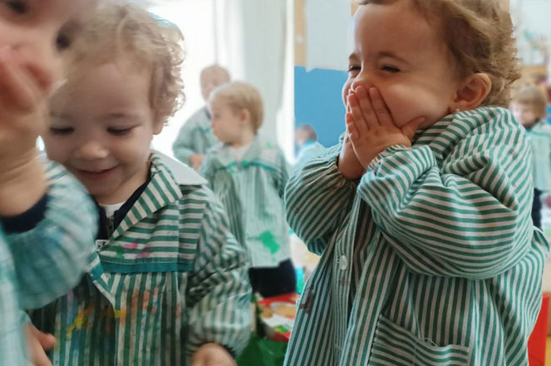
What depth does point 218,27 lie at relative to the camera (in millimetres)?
3106

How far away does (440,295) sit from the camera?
1.94ft

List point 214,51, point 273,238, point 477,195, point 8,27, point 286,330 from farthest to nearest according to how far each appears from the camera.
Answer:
point 214,51 > point 273,238 > point 286,330 > point 477,195 > point 8,27

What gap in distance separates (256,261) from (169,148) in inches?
38.7

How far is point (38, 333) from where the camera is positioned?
44cm

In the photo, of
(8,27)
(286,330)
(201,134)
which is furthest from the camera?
(201,134)

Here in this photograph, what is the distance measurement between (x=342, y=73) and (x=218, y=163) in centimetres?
114

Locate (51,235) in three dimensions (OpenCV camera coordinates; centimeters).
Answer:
(-17, 4, 37)

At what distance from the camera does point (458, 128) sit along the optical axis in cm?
61

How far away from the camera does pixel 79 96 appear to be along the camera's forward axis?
1.75 ft

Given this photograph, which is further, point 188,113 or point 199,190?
point 188,113

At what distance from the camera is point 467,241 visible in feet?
1.75

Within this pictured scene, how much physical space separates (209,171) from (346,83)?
3.95 feet

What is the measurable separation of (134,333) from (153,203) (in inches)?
5.9

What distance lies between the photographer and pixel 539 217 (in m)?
2.21

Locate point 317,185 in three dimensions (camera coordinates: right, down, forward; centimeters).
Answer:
(6, 0, 68)

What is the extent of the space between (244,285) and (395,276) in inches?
7.3

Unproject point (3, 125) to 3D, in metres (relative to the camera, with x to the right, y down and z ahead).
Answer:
(-0.16, -0.03, 0.29)

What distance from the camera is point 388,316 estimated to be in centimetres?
61

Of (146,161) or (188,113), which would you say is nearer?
(146,161)

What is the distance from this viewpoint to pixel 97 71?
54 cm

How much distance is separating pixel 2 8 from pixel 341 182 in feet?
1.58

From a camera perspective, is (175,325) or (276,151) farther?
(276,151)
